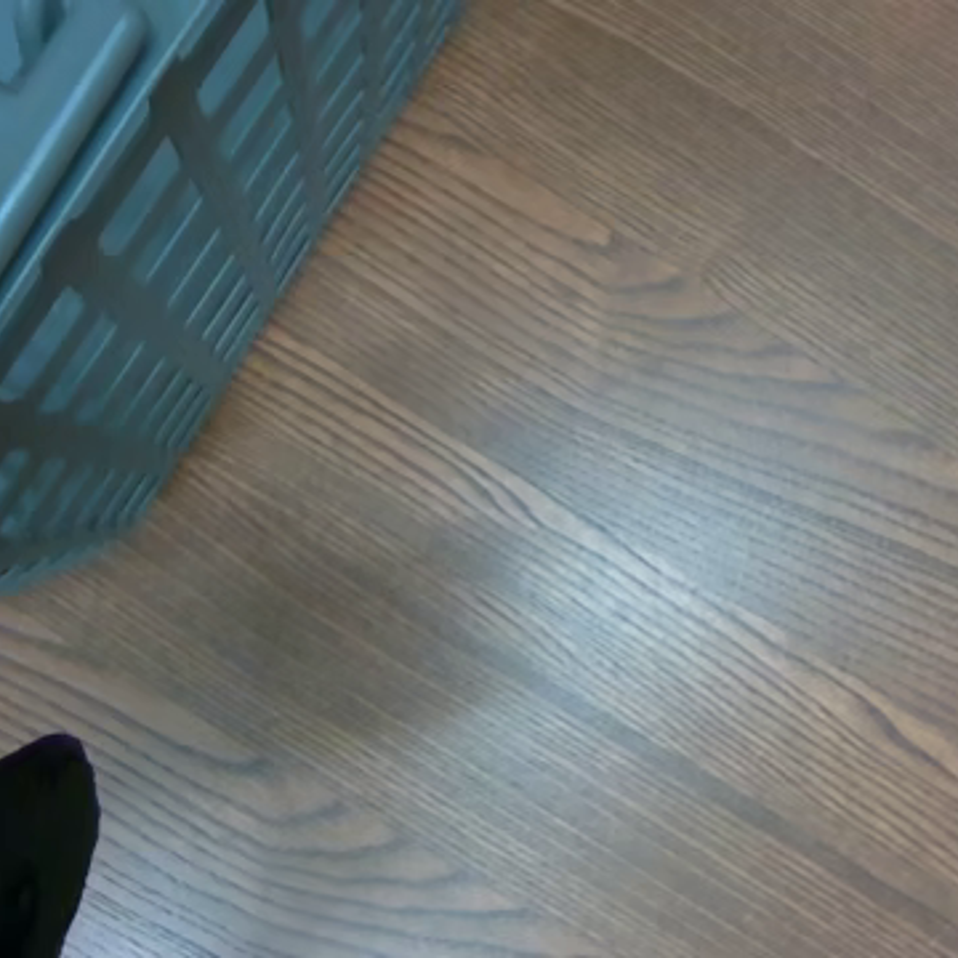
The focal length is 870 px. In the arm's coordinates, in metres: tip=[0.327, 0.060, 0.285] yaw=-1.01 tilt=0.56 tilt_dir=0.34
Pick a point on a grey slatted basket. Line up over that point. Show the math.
Grey slatted basket: pixel (59, 387)
Where the gripper would land: (437, 618)
Error right in the image ≈ -0.090 m
Error up in the image ≈ 0.063 m
Image right, in the arm's axes = (cos(yaw), sin(yaw)) = (cos(-1.01), sin(-1.01)) = (0.532, -0.847)
Image up, in the arm's axes = (-sin(yaw), cos(yaw)) = (0.847, 0.532)
Move = error right × image right + error up × image up = -0.090 × (0.532, -0.847) + 0.063 × (0.847, 0.532) = (0.005, 0.110) m
New position = tip + move = (0.327, 0.060) + (0.005, 0.110) = (0.332, 0.170) m
Length of the move = √(0.005² + 0.110²) = 0.110 m
Already lined up (within 0.02 m)? 0.110 ≥ 0.02, so no
